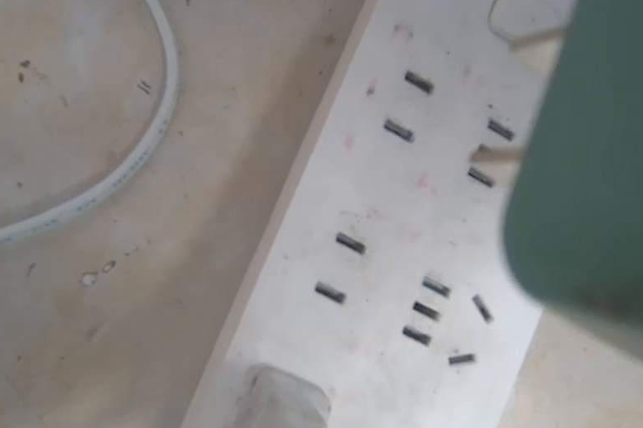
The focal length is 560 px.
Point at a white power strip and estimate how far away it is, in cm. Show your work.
Location: (381, 305)
Endpoints: (270, 219), (532, 331)
Span in pixels = √((532 − 270)² + (331 − 219)²) = 285 px
True span ≈ 7.7 cm
Distance = focal length × true span / span in pixels = 560 × 7.7 / 285 = 15.1 cm
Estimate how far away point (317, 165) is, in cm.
13.9
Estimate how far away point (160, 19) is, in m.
0.143
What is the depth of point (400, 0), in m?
0.140
